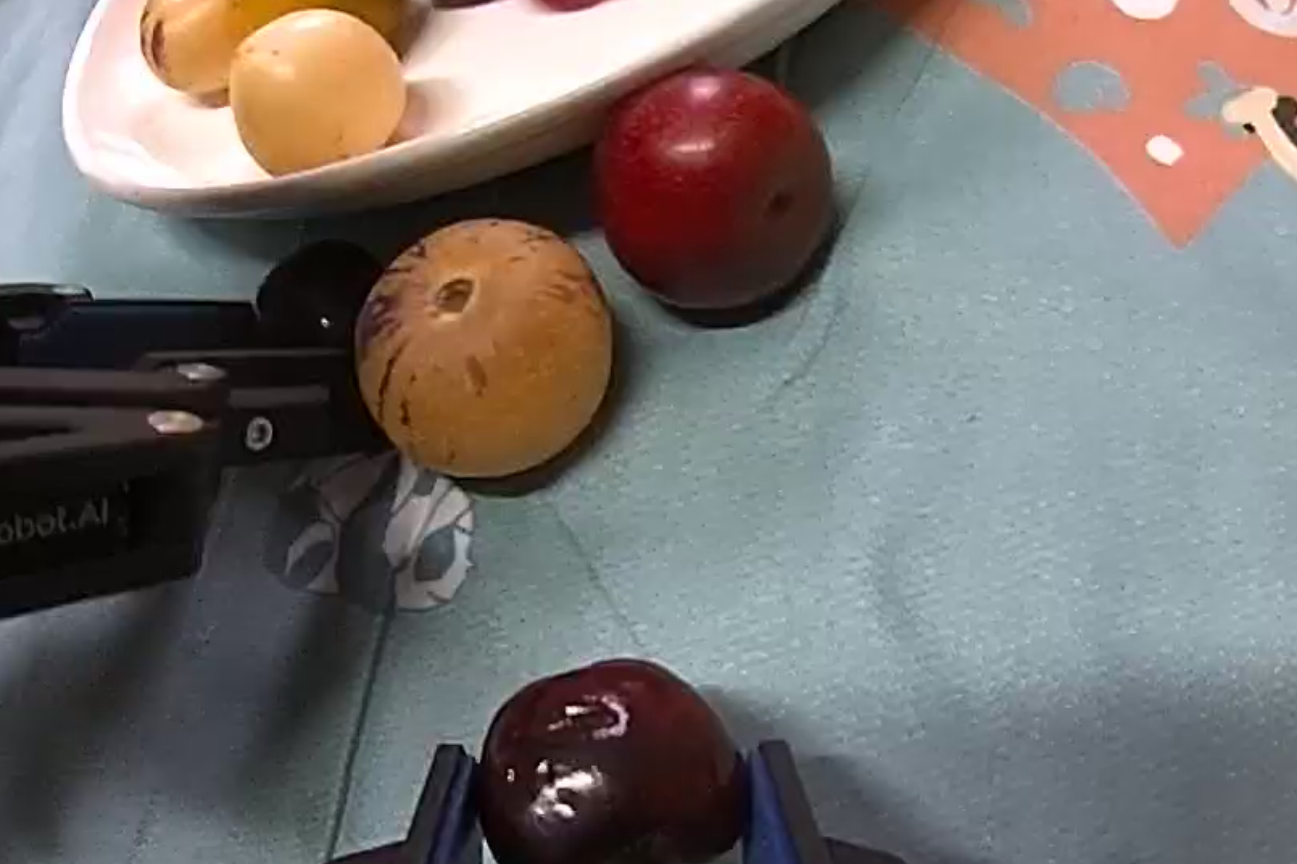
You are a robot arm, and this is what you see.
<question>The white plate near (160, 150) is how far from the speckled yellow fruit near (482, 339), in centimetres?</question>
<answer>About 14.3cm</answer>
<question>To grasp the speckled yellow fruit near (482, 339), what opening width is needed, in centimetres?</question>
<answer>About 4.0cm</answer>
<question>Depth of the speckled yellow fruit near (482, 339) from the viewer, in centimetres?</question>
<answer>About 14.4cm</answer>
